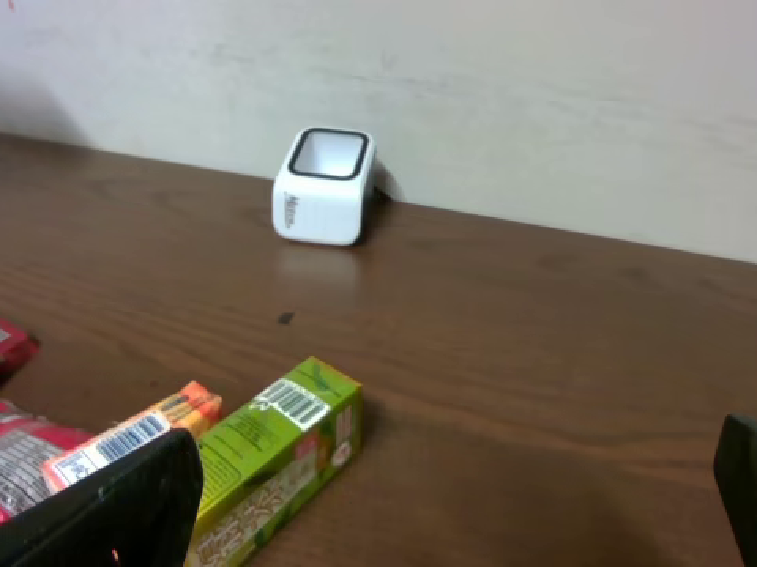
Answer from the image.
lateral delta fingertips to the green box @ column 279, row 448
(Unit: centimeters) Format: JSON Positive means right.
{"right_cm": -7.5}
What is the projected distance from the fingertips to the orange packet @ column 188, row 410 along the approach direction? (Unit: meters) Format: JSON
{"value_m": 0.122}
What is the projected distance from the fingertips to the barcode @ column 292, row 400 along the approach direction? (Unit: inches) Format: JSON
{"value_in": 5.1}
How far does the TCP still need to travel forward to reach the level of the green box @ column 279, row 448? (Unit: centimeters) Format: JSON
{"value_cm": 10.3}
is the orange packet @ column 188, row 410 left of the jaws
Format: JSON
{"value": true}
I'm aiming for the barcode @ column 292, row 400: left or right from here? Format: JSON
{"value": "left"}
